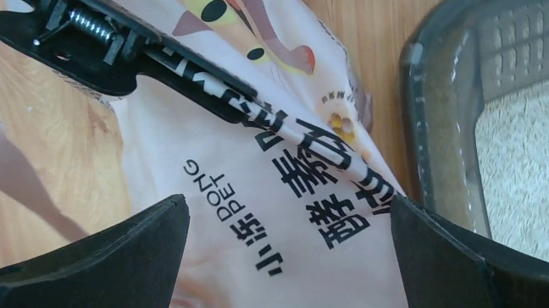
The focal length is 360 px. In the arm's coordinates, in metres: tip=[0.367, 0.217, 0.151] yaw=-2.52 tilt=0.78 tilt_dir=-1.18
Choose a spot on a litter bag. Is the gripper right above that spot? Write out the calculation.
Litter bag: pixel (209, 2)
Spot straight below the gripper: (269, 199)
Gap right in the image ≈ -0.024 m
Gap up in the image ≈ 0.085 m
Image right, in the arm's axes = (cos(yaw), sin(yaw)) = (cos(-2.52), sin(-2.52)) = (-0.813, -0.582)
Image up, in the arm's axes = (-sin(yaw), cos(yaw)) = (0.582, -0.813)
Move = gap right × image right + gap up × image up = -0.024 × (-0.813, -0.582) + 0.085 × (0.582, -0.813) = (0.069, -0.055) m
New position = tip + move = (0.367, 0.217) + (0.069, -0.055) = (0.436, 0.162) m
Length of the move = √(0.069² + (-0.055)²) = 0.088 m
Lined up (within 0.02 m)? 0.088 ≥ 0.02, so no
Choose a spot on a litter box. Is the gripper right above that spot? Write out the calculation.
Litter box: pixel (548, 23)
Spot straight below the gripper: (269, 199)
Gap right in the image ≈ 0.182 m
Gap up in the image ≈ 0.095 m
Image right, in the arm's axes = (cos(yaw), sin(yaw)) = (cos(-2.52), sin(-2.52)) = (-0.813, -0.582)
Image up, in the arm's axes = (-sin(yaw), cos(yaw)) = (0.582, -0.813)
Move = gap right × image right + gap up × image up = 0.182 × (-0.813, -0.582) + 0.095 × (0.582, -0.813) = (-0.093, -0.183) m
New position = tip + move = (0.367, 0.217) + (-0.093, -0.183) = (0.274, 0.034) m
Length of the move = √((-0.093)² + (-0.183)²) = 0.205 m
Lined up (within 0.02 m)? 0.205 ≥ 0.02, so no
